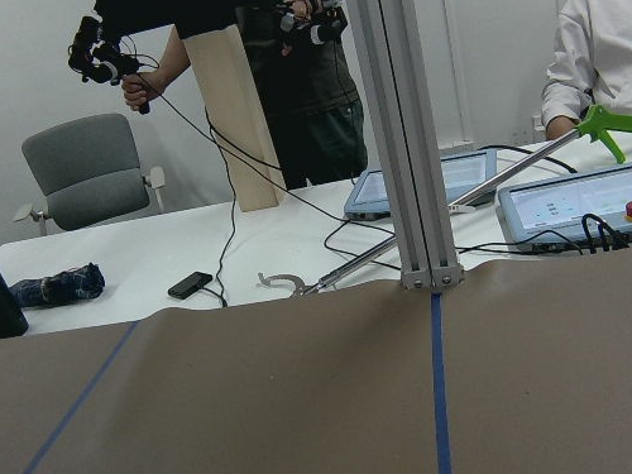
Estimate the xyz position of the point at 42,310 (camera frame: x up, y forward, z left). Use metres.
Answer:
(-0.144, 1.164, 0.537)

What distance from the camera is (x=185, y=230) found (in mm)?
1363

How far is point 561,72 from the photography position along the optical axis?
1.761m

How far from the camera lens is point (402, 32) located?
21.57 inches

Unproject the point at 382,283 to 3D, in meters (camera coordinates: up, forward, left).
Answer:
(-0.057, 0.705, -0.081)

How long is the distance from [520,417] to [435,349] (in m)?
0.121

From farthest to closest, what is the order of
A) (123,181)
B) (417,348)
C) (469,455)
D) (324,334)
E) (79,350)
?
(123,181) → (79,350) → (324,334) → (417,348) → (469,455)

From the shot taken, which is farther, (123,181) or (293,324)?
(123,181)

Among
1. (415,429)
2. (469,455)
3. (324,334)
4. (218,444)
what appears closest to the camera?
(469,455)

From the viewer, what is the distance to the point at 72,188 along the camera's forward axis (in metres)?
2.529

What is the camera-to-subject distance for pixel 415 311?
63.8 centimetres

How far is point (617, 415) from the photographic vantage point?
0.440 m

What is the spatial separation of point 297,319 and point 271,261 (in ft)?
1.378

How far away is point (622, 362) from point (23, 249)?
57.78 inches

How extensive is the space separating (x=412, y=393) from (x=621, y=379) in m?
0.175

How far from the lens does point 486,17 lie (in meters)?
2.307

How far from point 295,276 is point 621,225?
51.5 centimetres

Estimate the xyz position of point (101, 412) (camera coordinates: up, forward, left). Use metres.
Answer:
(-0.188, 0.628, 0.228)

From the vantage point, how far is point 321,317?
26.64 inches

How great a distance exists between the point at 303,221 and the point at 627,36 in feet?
3.636

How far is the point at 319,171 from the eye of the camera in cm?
168.2

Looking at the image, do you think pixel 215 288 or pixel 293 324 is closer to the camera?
pixel 293 324

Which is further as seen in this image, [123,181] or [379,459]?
[123,181]
